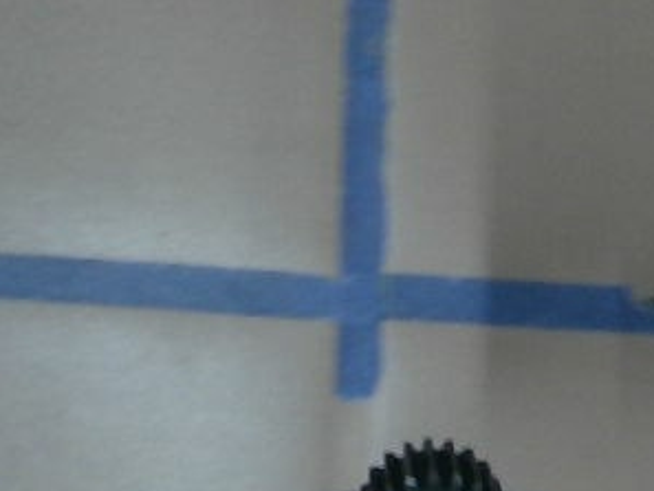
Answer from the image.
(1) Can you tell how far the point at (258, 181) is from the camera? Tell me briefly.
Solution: Around 0.216 m.
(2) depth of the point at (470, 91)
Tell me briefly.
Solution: About 0.207 m from the camera.
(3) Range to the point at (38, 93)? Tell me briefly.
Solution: Maybe 0.218 m.
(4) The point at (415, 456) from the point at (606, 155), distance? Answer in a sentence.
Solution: They're about 0.084 m apart.
